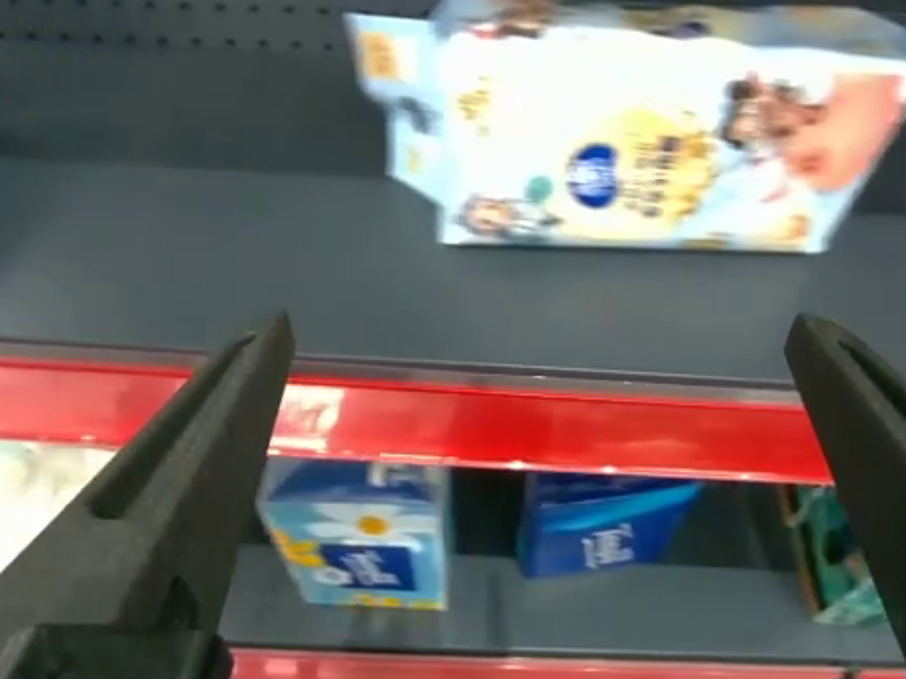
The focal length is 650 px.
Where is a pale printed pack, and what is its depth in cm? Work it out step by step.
Pixel: (637, 128)
Edges: (389, 122), (897, 130)
Span in the image = √((897 - 389)² + (130 - 122)²) = 508 px
Actual span ≈ 24.5 cm
Distance from the camera = focal length × actual span / span in the image = 650 × 24.5 / 508 = 31.3 cm
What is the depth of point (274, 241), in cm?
33.8
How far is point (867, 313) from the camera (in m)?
0.324
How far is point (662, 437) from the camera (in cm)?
28.4
